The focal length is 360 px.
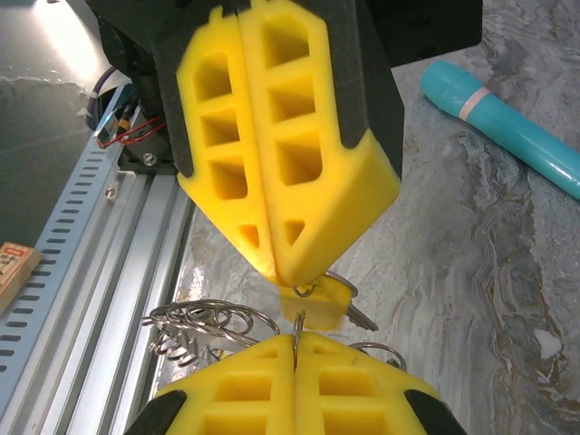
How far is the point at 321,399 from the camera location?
61 millimetres

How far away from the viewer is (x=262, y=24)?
0.245ft

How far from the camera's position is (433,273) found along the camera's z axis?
298mm

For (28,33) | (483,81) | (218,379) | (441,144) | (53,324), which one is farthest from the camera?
(28,33)

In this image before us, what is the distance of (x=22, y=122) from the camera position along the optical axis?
40.9cm

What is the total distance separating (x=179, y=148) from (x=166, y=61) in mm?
22

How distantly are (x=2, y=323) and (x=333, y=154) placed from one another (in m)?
0.33

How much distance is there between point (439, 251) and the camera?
30.8cm

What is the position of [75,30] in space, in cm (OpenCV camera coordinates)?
(-31.7, -27.6, 51.5)

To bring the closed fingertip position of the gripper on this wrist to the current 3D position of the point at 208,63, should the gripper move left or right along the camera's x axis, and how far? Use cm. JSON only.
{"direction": "left", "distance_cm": 2.1}

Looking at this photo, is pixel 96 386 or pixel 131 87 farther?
pixel 131 87

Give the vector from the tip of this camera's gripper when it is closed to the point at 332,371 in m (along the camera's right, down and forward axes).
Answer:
(0.007, -0.004, -0.022)

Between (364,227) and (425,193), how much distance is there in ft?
0.92

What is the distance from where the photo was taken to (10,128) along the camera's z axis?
0.41 meters

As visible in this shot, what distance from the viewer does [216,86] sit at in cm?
8.8

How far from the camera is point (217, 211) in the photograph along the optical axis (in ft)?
0.28

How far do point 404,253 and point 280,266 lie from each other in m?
0.25

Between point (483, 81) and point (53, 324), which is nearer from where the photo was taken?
point (53, 324)

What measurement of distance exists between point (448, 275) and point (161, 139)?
12.36 inches

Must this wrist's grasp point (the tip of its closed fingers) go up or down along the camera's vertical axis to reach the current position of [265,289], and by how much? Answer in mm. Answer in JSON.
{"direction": "down", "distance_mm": 24}

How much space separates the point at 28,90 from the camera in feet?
1.45

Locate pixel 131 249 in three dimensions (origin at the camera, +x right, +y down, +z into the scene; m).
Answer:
(-0.143, 0.029, 0.317)

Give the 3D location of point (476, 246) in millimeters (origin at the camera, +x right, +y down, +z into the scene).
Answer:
(163, 25, 311)

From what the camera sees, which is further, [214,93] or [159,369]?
[159,369]

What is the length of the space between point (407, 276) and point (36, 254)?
1.046 feet

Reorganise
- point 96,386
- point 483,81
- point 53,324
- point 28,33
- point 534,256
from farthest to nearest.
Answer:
point 28,33, point 483,81, point 534,256, point 53,324, point 96,386

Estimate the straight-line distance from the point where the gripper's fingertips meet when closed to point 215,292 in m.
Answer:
0.21
